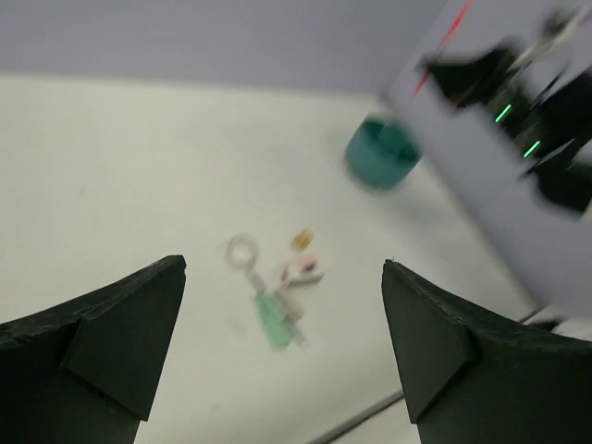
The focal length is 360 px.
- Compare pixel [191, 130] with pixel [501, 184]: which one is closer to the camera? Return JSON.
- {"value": "pixel [191, 130]"}
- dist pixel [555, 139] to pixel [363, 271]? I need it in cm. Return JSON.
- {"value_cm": 34.5}
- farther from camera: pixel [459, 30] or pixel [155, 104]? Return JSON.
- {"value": "pixel [459, 30]"}
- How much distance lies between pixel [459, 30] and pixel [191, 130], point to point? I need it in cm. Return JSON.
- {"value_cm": 68.3}
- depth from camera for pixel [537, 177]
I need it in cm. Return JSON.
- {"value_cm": 44.2}
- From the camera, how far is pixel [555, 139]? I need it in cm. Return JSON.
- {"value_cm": 43.3}
